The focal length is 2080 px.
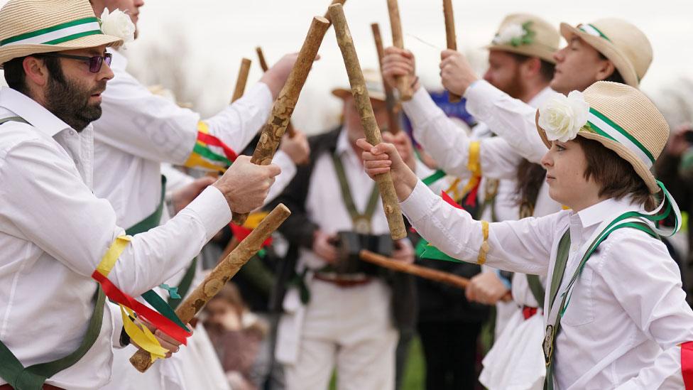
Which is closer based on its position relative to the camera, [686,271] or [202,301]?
[202,301]

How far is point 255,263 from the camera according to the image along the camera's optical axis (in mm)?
17500

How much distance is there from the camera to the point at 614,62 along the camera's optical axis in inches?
347

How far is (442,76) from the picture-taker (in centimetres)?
927

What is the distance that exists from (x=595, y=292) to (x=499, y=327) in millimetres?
4815

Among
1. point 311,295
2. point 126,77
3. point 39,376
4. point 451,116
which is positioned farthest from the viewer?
point 451,116

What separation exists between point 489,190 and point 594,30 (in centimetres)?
201

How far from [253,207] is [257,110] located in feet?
6.83

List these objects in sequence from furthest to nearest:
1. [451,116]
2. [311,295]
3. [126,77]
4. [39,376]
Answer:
[451,116] → [311,295] → [126,77] → [39,376]

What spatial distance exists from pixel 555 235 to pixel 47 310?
6.00 ft

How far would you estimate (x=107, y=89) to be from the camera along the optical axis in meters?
8.45

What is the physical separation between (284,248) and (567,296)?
355 inches

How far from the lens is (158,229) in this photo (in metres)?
6.54

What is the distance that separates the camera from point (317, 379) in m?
13.5

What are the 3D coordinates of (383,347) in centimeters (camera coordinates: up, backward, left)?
(-101, -1381, -25)

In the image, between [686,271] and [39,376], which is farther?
[686,271]

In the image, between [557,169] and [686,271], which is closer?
[557,169]

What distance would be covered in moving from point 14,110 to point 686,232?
39.8 ft

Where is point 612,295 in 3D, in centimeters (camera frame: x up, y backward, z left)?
(-31, -635, -81)

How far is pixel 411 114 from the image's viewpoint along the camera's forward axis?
9687 mm

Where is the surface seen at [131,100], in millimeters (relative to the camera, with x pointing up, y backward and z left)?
(384, -8461, 872)

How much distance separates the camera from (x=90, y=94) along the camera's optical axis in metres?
6.81

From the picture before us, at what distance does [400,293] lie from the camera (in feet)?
45.2
